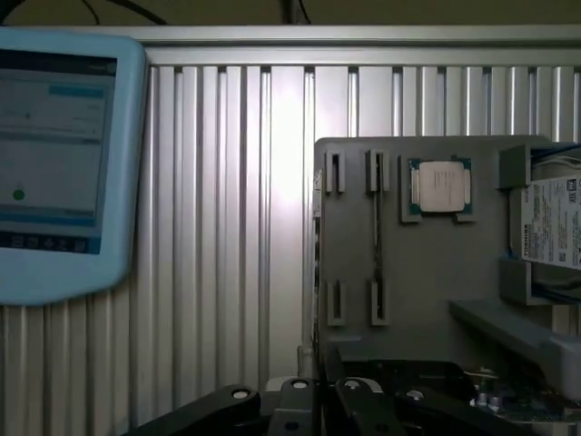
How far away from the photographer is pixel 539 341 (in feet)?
0.639

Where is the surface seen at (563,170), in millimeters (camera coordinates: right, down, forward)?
(185, -35, 239)

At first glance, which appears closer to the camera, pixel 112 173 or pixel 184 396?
pixel 112 173

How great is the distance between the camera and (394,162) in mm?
309

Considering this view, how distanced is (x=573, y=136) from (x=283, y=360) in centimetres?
33.0

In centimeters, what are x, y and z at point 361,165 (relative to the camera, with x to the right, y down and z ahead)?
(6.3, -4.9, 31.1)

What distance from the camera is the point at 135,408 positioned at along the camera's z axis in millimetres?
326

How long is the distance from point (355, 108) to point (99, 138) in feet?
0.727

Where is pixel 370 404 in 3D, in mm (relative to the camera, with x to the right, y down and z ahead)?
(22, 49, 96)

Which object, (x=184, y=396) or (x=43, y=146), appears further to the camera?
(x=184, y=396)

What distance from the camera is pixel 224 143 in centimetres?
32.6

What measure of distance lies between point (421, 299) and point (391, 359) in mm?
58

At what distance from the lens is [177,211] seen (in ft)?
1.075

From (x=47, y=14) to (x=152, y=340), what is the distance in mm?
389

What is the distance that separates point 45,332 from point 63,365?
3.4 cm

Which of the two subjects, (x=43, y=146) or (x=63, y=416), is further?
(x=63, y=416)

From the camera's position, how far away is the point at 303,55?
0.322 m

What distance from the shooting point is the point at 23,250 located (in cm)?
28.9

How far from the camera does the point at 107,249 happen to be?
28.8 cm

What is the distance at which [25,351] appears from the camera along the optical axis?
0.327 metres

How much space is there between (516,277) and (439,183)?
0.096 m
